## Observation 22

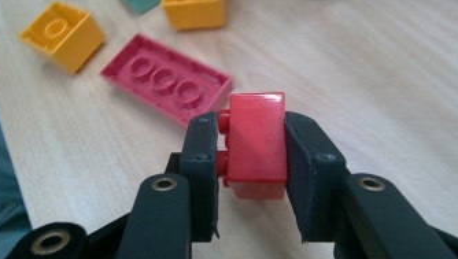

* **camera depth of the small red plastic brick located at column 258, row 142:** 9.4 cm.
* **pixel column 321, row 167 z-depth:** 7.2 cm.
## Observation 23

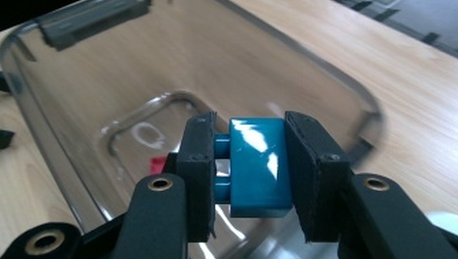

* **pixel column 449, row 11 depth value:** 154.8 cm.
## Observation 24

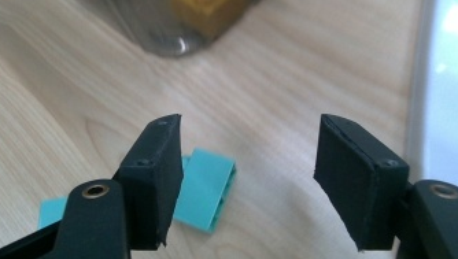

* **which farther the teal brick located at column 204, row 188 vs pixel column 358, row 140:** The teal brick located at column 204, row 188.
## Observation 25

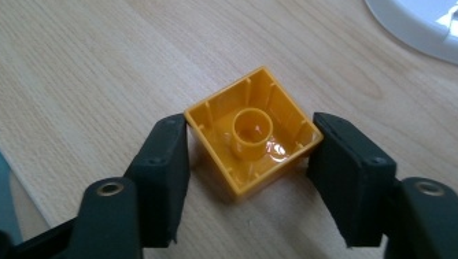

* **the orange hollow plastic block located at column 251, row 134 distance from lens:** 9.6 cm.
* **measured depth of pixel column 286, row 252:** 10.1 cm.
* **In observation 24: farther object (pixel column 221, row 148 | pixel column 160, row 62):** Pixel column 160, row 62.
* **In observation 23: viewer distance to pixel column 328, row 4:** 46.0 cm.
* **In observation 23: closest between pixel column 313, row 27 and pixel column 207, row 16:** Pixel column 207, row 16.
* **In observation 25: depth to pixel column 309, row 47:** 13.1 cm.
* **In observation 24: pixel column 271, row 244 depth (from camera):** 12.9 cm.
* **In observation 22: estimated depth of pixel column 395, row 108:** 13.5 cm.
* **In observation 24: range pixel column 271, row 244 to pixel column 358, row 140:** 6.9 cm.
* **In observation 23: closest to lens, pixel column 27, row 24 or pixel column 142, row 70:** Pixel column 27, row 24.
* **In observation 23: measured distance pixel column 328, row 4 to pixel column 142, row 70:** 31.8 cm.
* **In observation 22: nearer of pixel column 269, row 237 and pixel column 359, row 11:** Pixel column 269, row 237.
